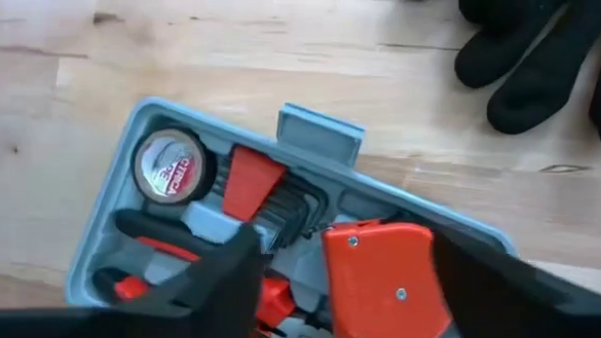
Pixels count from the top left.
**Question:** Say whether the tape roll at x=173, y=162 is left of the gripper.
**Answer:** Yes.

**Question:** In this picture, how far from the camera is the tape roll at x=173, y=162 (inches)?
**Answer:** 7.2 inches.

